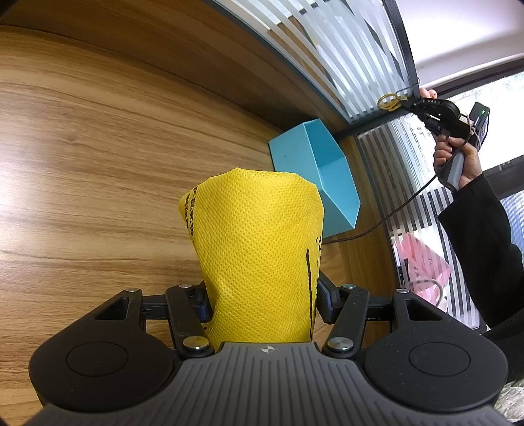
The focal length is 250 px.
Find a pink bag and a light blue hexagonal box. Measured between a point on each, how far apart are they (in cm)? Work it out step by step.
Pink bag: pixel (426, 266), depth ≈ 50.9 cm
Light blue hexagonal box: pixel (308, 151), depth ≈ 43.6 cm
Gap in the image plane ≈ 40.4 cm
Depth gap = 50.9 - 43.6 = 7.3 cm
Distance = √(gap in the image plane² + depth gap²) = √(40.4² + 7.3²) = 41.1 cm
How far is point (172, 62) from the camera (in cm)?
30.5
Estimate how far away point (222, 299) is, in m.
0.098
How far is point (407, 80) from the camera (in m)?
0.433
